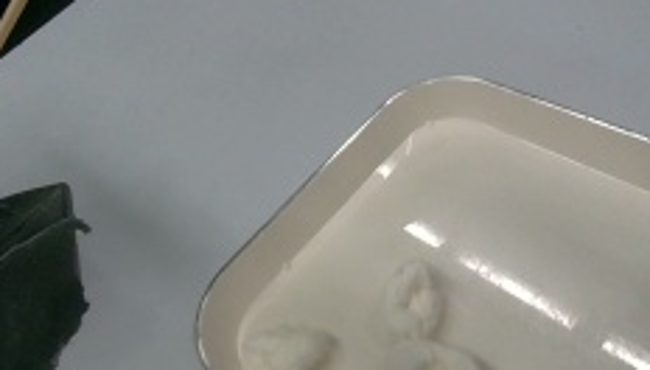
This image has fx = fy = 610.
- Report the point-to-point distance between pixel [441, 264] and pixel [589, 357]. Report lengths in mm. Reply in plain English.
- 56 millimeters
- Estimate depth: the tray at [281, 245]. Report lengths in mm. Reply in plain English.
- Estimated at 235 millimeters.
- Say which is more distant from the camera: pixel [334, 74] or pixel [191, 284]. Reply in plain English.
- Pixel [334, 74], I'd say.
